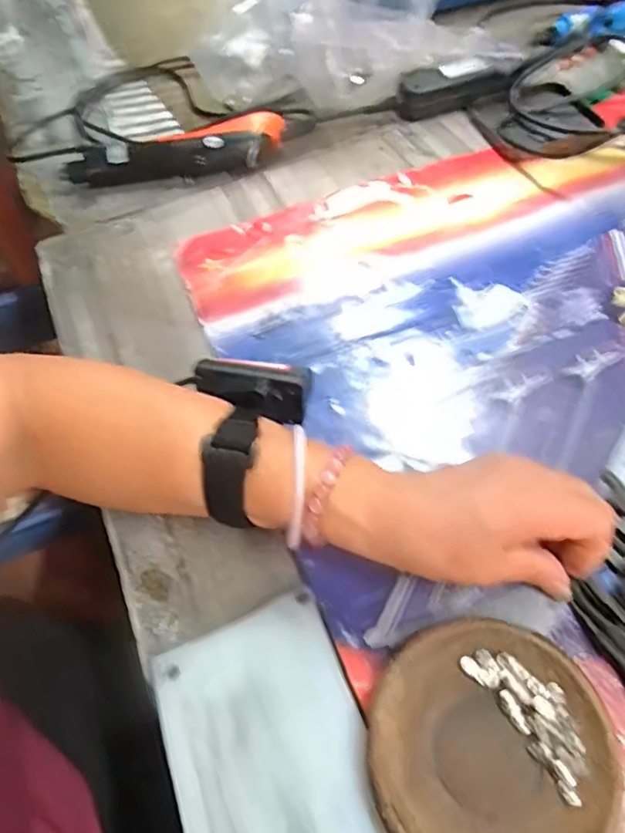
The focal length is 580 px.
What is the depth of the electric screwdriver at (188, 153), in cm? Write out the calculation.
Opposite edges: (68, 179), (284, 132)
Real span parallel to the image plane ~ 21.0 cm
Span in pixels = sqrt((284 - 68)**2 + (179 - 132)**2) = 221 px
Depth = focal length * real span / span in pixels = 580 * 21.0 / 221 = 55.1 cm
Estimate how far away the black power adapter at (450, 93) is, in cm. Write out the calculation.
Opposite edges: (396, 93), (519, 66)
Real span parallel to the image plane ~ 12.5 cm
Span in pixels = sqrt((519 - 396)**2 + (93 - 66)**2) = 126 px
Depth = focal length * real span / span in pixels = 580 * 12.5 / 126 = 57.5 cm
